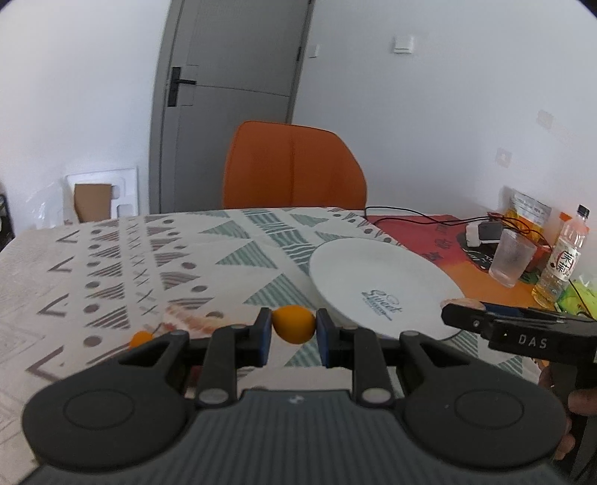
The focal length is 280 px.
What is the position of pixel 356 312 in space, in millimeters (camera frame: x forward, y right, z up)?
(301, 67, -71)

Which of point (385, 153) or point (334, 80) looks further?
point (334, 80)

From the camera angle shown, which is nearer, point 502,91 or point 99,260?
point 99,260

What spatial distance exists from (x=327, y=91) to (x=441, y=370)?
5.145 ft

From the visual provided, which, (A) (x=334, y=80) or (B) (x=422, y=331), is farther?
(A) (x=334, y=80)

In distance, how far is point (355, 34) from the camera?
1081 millimetres

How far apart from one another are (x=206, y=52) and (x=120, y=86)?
519 millimetres

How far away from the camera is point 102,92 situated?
3.404ft

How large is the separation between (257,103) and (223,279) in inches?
60.26

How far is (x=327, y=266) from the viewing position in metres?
0.340

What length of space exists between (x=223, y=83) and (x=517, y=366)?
171.9cm

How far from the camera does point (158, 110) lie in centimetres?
125.6

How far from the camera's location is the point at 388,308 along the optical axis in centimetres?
31.8

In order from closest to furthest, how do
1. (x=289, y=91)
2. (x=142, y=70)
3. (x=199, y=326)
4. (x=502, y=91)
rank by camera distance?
(x=199, y=326), (x=502, y=91), (x=142, y=70), (x=289, y=91)

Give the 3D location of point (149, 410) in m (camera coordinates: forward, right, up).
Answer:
(0.049, -0.034, -0.037)

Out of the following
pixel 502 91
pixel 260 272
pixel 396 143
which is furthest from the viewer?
pixel 396 143

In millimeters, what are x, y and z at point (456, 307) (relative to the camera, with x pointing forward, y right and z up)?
(186, 124, -45)

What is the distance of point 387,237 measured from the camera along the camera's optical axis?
48.0 centimetres

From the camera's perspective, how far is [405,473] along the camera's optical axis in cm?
3.4

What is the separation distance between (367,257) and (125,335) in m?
0.317

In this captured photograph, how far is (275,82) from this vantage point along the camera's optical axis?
1.506 m

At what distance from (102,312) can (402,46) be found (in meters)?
1.272

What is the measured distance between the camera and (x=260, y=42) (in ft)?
4.329
